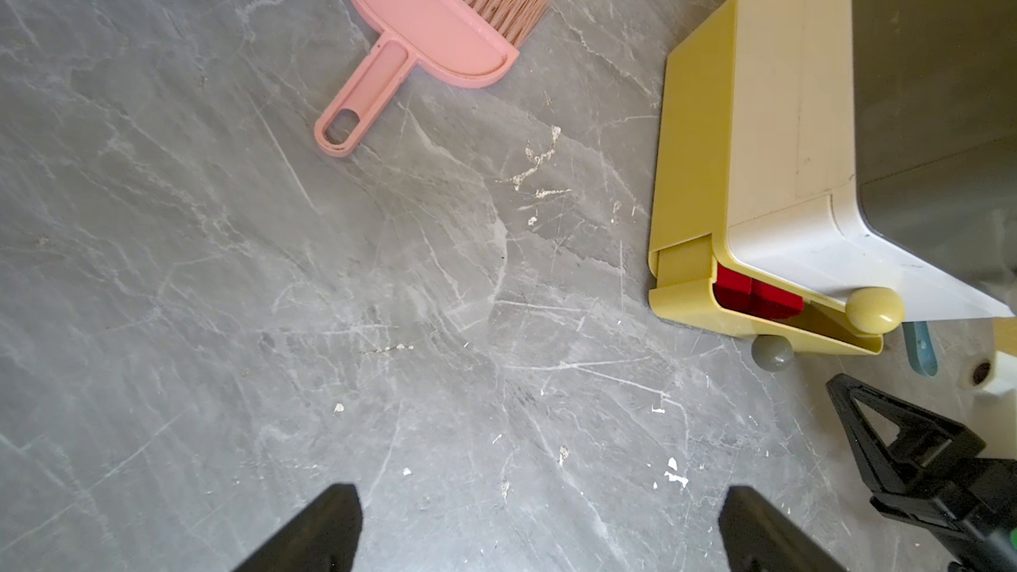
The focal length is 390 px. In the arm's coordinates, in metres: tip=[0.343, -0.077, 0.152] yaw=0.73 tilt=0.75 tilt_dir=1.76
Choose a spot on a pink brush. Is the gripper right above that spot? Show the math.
Pink brush: pixel (455, 3)
Where the gripper would land: (423, 417)
Offset right in the image ~ 0.008 m
Offset up in the image ~ 0.247 m
Image right, in the arm's axes = (cos(yaw), sin(yaw)) = (cos(0.73), sin(0.73)) = (0.745, 0.667)
Image up, in the arm's axes = (-sin(yaw), cos(yaw)) = (-0.667, 0.745)
Move = offset right * image right + offset up * image up = 0.008 * (0.745, 0.667) + 0.247 * (-0.667, 0.745) = (-0.159, 0.189) m
Target = tip + move = (0.343, -0.077) + (-0.159, 0.189) = (0.184, 0.112) m
Distance to move = sqrt((-0.159)**2 + 0.189**2) = 0.247 m
Lined up (within 0.02 m)? 0.247 >= 0.02, so no
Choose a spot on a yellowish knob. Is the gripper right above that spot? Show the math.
Yellowish knob: pixel (873, 306)
Where the gripper would land: (423, 417)
Offset right in the image ~ 0.247 m
Offset up in the image ~ 0.060 m
Image right, in the arm's axes = (cos(yaw), sin(yaw)) = (cos(0.73), sin(0.73)) = (0.745, 0.667)
Image up, in the arm's axes = (-sin(yaw), cos(yaw)) = (-0.667, 0.745)
Move = offset right * image right + offset up * image up = 0.247 * (0.745, 0.667) + 0.060 * (-0.667, 0.745) = (0.144, 0.209) m
Target = tip + move = (0.343, -0.077) + (0.144, 0.209) = (0.487, 0.132) m
Distance to move = sqrt(0.144**2 + 0.209**2) = 0.254 m
Lined up (within 0.02 m)? 0.254 >= 0.02, so no
